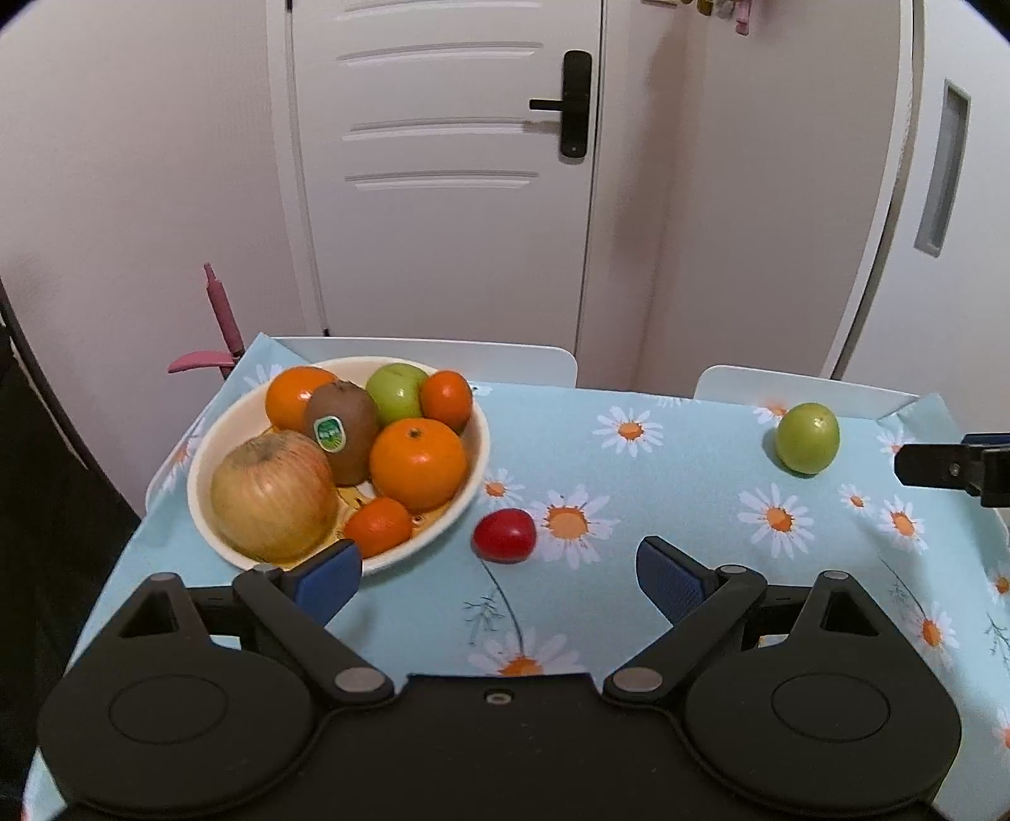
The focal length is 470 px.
Query: Does a 5.7 centimeters opening suffice to grasp the small red fruit across its width?
Result: yes
Query: The small red fruit or the green apple at column 808, row 437: which one is farther away from the camera?
Result: the green apple
